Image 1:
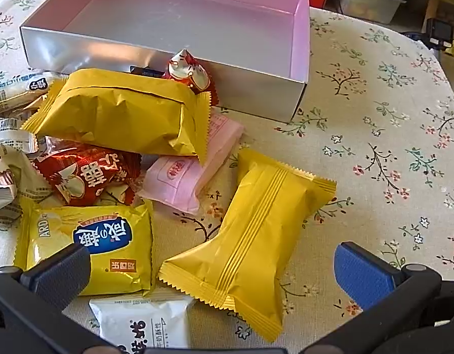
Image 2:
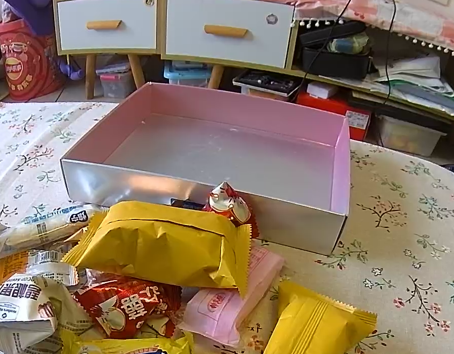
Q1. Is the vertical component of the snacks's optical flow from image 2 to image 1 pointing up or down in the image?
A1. up

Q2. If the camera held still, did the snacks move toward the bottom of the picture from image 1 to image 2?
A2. yes

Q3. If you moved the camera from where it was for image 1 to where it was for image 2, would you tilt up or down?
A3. up

